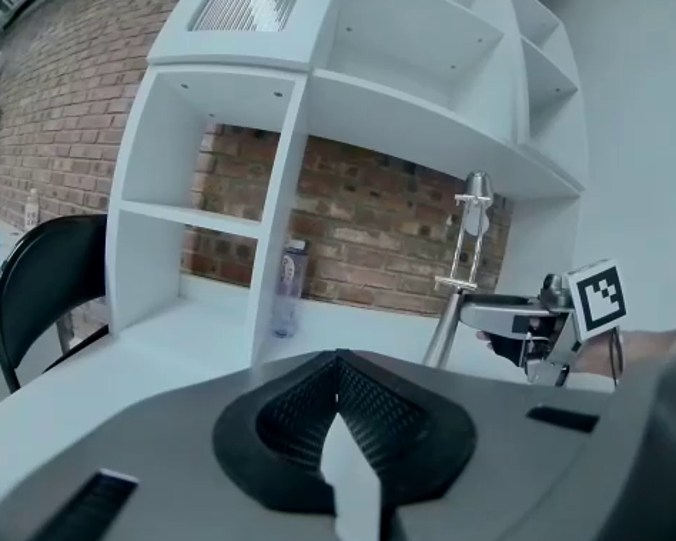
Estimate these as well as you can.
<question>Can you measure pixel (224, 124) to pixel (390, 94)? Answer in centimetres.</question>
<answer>49.4 centimetres</answer>
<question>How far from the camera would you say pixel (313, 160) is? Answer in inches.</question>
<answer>21.5 inches</answer>
